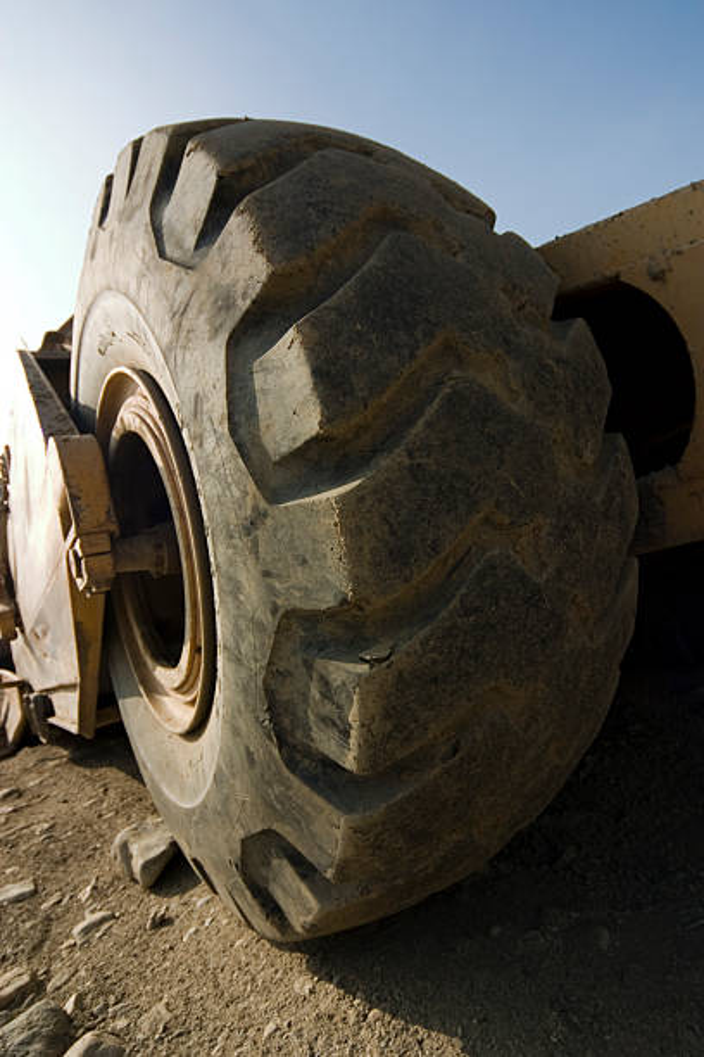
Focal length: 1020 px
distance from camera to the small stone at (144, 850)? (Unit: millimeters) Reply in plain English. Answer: In this image, the depth of the small stone at (144, 850) is roughly 2003 mm.
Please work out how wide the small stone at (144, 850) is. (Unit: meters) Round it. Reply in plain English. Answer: The width across the small stone at (144, 850) works out to 0.13 m.
